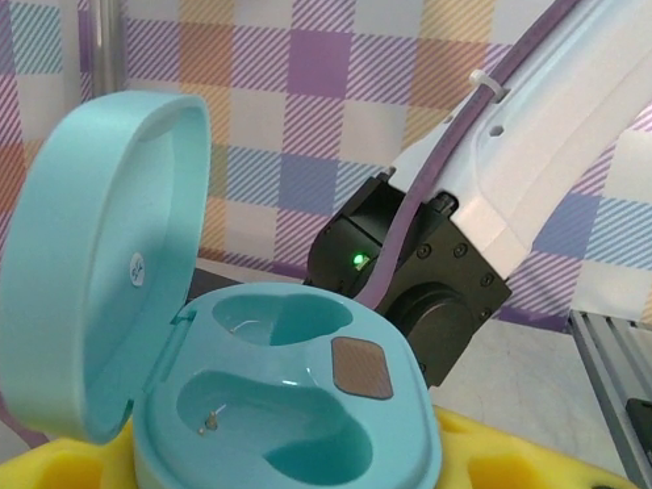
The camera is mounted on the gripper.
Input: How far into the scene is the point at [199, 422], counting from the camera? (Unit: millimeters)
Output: Looks like 74 mm.
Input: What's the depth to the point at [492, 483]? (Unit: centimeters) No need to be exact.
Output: 8 cm.
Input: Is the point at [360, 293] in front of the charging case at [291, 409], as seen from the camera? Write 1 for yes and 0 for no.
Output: 0
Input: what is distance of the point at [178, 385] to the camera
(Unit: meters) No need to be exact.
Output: Roughly 0.07 m from the viewpoint.
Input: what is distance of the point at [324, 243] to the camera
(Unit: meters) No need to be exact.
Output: Close to 0.26 m.
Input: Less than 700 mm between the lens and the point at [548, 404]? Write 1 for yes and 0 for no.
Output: 1
